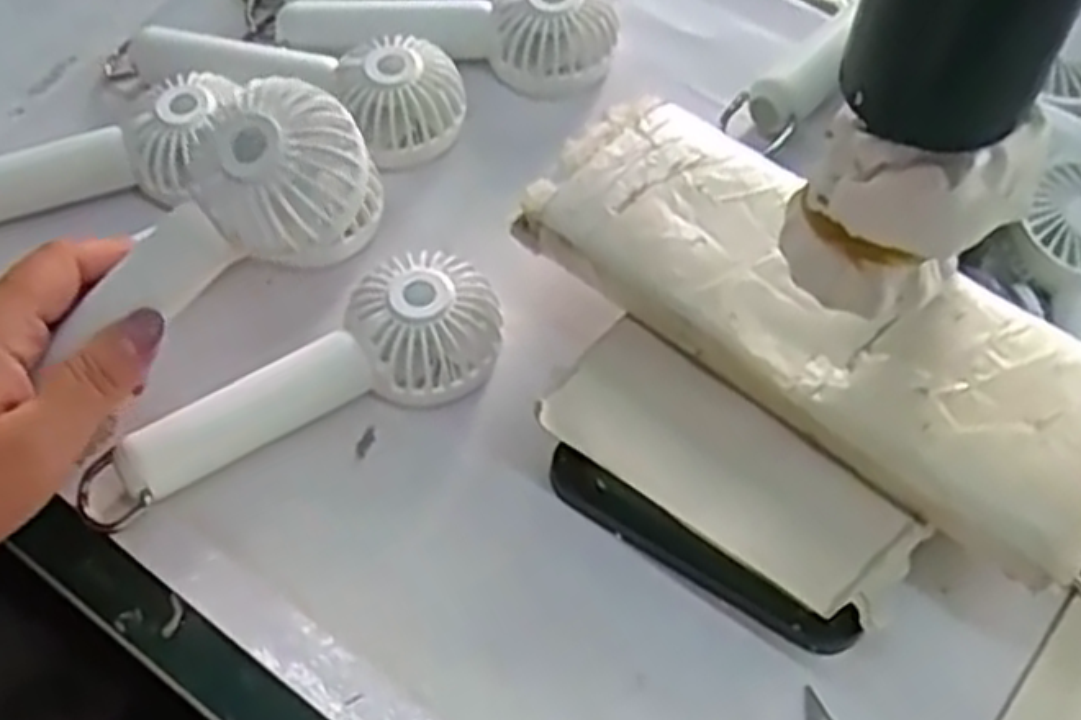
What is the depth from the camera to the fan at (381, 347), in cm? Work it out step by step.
Edge pixels: (82, 476), (502, 312)
Physical size across the view ≈ 16.4 cm
Apparent size = √((502 - 82)² + (476 - 312)²) = 451 px
Focal length ≈ 1130 px
Depth = focal length · physical size / apparent size = 1130 · 16.4 / 451 = 41.1 cm
